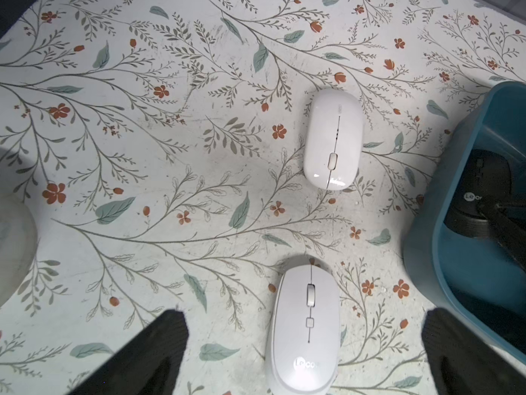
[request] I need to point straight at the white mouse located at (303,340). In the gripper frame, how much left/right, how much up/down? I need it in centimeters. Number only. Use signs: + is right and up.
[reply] [0.1, -11.6]
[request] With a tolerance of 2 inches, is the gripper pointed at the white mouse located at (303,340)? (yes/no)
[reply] no
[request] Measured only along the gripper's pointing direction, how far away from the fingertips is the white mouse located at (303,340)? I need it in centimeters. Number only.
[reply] 6.6
